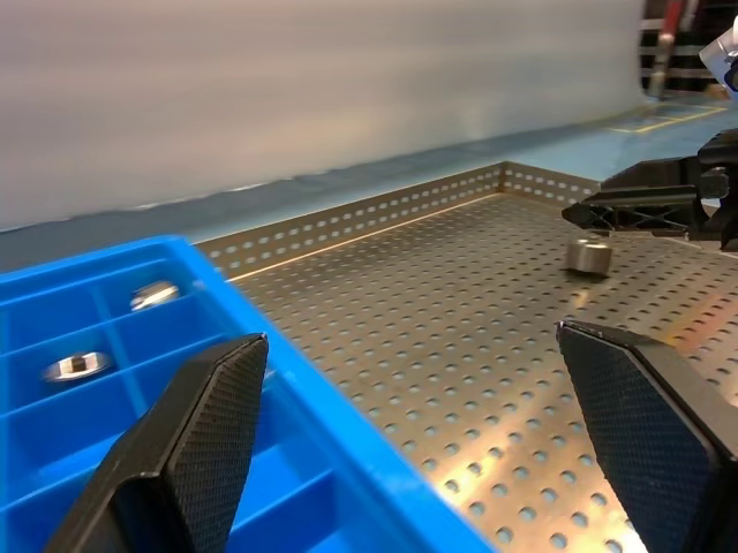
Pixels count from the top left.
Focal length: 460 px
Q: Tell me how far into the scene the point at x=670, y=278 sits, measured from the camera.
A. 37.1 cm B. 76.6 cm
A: A
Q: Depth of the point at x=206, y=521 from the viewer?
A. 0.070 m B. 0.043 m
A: A
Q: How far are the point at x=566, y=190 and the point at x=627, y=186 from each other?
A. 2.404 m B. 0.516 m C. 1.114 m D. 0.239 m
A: D
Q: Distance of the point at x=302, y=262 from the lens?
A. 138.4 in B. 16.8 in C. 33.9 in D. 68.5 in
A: B
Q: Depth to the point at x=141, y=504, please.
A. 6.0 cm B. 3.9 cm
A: A
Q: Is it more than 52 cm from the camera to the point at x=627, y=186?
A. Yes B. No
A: B
